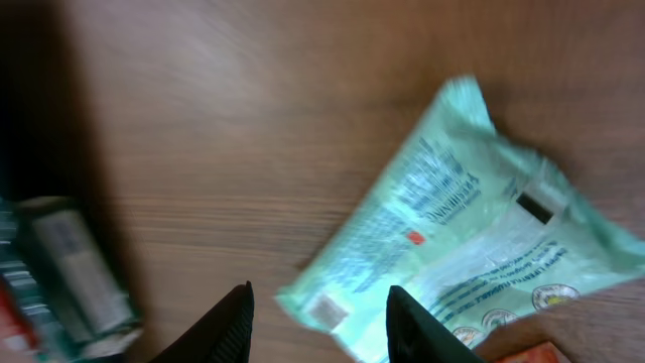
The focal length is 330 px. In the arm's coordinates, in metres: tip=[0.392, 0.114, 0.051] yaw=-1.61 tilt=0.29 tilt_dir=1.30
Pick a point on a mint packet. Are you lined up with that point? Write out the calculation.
Mint packet: at (474, 228)
Where the gripper would land: (345, 238)
Gap right in the image ≈ 0.042 m
Gap up in the image ≈ 0.016 m
Image right, in the arm's axes = (cos(yaw), sin(yaw)) = (cos(-1.61), sin(-1.61)) = (-0.039, -0.999)
Image up, in the arm's axes = (-sin(yaw), cos(yaw)) = (0.999, -0.039)
Move = gap right * image right + gap up * image up = 0.042 * (-0.039, -0.999) + 0.016 * (0.999, -0.039) = (0.014, -0.043) m
Target = tip + move = (0.392, 0.114) + (0.014, -0.043) = (0.406, 0.071) m
Distance to move = sqrt(0.014^2 + (-0.043)^2) = 0.045 m
Lined up (within 0.02 m)? 0.045 >= 0.02, so no
